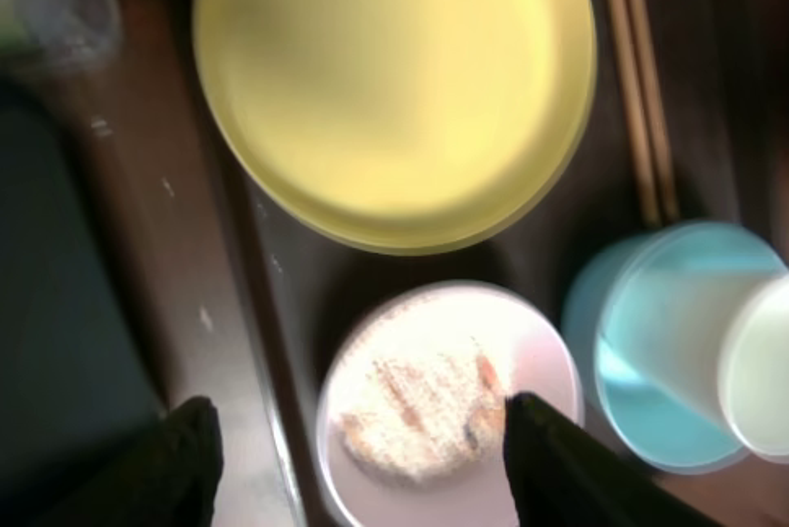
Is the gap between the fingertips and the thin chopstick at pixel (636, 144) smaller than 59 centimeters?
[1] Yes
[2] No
1
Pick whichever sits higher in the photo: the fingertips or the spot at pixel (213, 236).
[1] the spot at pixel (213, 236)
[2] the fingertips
1
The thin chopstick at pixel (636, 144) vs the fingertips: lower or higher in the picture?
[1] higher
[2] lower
1
